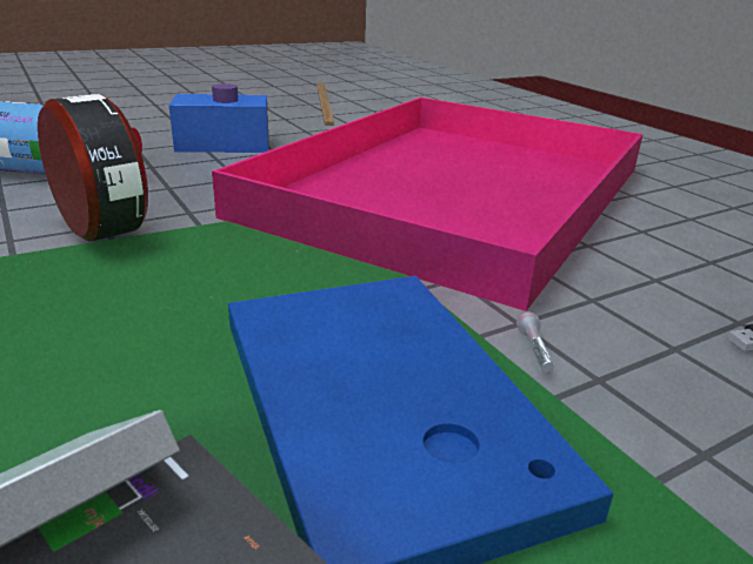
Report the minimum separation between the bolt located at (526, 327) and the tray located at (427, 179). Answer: 0.019 m.
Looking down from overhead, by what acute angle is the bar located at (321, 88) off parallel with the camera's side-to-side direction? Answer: 83 degrees.
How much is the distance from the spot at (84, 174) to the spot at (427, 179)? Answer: 0.265 m.
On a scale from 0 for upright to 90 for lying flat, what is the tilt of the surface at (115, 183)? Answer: 3 degrees.
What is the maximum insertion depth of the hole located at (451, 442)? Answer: 0.004 m.
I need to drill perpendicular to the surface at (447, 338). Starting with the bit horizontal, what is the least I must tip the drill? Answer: 90 degrees.
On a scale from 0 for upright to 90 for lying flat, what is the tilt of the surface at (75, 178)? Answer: 0 degrees.
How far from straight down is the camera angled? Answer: 62 degrees.
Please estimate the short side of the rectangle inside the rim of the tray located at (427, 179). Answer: 0.217 m.
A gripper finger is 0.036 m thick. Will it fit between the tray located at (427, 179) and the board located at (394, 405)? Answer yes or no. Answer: No.
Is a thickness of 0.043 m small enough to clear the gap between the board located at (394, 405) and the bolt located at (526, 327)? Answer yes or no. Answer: No.
